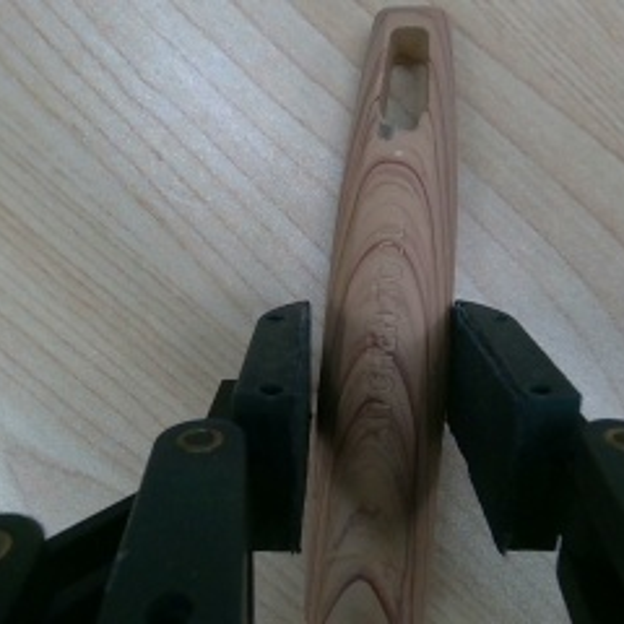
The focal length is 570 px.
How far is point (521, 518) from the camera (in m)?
0.074
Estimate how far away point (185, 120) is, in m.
0.123
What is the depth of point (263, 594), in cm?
10.2
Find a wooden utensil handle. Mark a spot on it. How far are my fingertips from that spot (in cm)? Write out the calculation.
Where the fingertips would meet: at (379, 344), depth ≈ 11.2 cm
Wooden utensil handle: at (391, 287), depth ≈ 9.0 cm
Ahead = object depth - fingertip depth = 9.0 - 11.2 = -2.2 cm
Right of the fingertips ≈ 0.0 cm
Down from the fingertips ≈ -1.0 cm
Total distance = sqrt(ahead^2 + right^2 + down^2) = sqrt((-2.2)^2 + 0.0^2 + (-1.0)^2) = 2.4 cm
